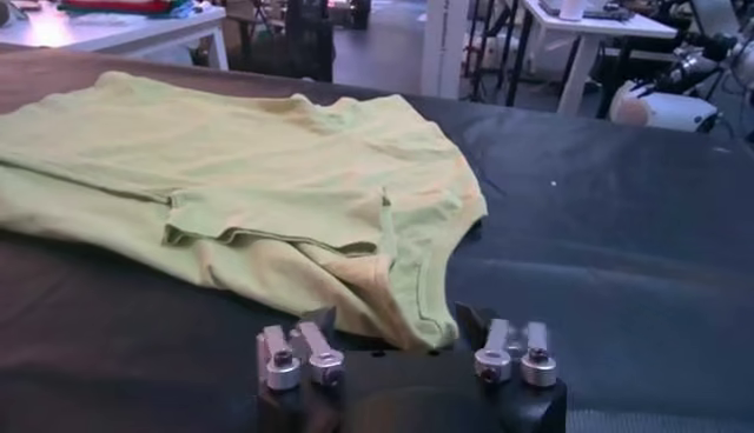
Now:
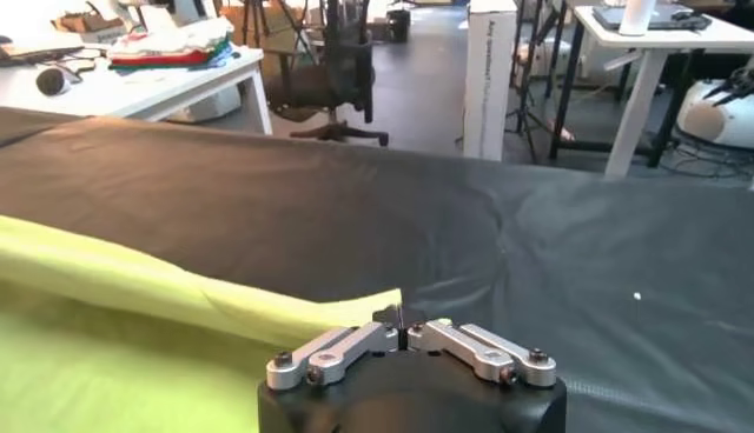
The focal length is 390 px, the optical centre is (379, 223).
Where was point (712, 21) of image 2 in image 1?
[635, 15]
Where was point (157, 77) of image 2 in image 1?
[113, 20]
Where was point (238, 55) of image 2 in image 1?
[200, 10]
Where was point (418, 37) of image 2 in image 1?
[378, 24]
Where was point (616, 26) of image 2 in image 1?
[557, 12]
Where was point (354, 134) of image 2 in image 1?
hidden
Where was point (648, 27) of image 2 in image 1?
[583, 15]
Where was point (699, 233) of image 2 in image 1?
[607, 150]
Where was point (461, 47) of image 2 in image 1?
[419, 37]
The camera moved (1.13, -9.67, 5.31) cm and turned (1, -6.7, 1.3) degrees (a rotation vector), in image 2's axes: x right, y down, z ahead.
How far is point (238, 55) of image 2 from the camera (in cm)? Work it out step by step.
In image 1: (200, 10)
Lens distortion: small
Corrected for the turn = (200, 10) rotated by (-1, 6.7, -1.3) degrees = (250, 31)
Parallax in y = 31 - 55 = -24 px
Pixels from centre = 31 - 223 = -192 px
Depth = (focal length * move down - pixels from centre * move ahead) / parallax = (390 * (-9.67) - (-192) * 5.31) / (-24) = (-3771.3 - (-1019.52)) / (-24) = -2751.78 / (-24) = 114.7 cm
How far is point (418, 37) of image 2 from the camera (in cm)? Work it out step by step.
In image 1: (378, 24)
Lens distortion: small
Corrected for the turn = (378, 24) rotated by (-1, 6.7, -1.3) degrees = (419, 31)
Parallax in y = 31 - 37 = -6 px, too small to triangulate
Estimated depth ≈ 496.4 cm
